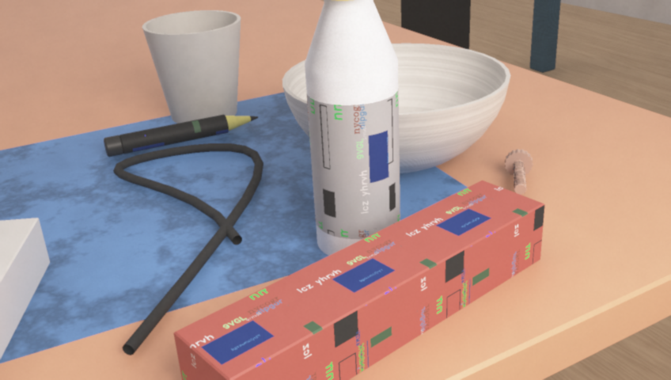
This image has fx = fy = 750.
- The bolt at (519,168) and the marker at (172,134): which is further from the camera? Tell me briefly.
- My answer is the marker.
- Let me know the depth of pixel (379,226). Tell me briefly.
- That's 43.2 centimetres.
- Estimate depth: the cup at (196,62). Tell me briefly.
- Around 61.4 centimetres.
- Of pixel (296,82) and pixel (362,99), is the latter farther from the camera?
- No.
- How much distance lies between the bolt at (519,168) and pixel (379,226), point to point? Tell me briefly.
- roughly 13.2 centimetres
- Checking: how far is pixel (101,241) from my camera right now? Tell me briefly.
- 47.5 centimetres or so.
- How far away does pixel (324,114) sit from the point where this was shot? Tell me briefly.
- Looks like 40.3 centimetres.
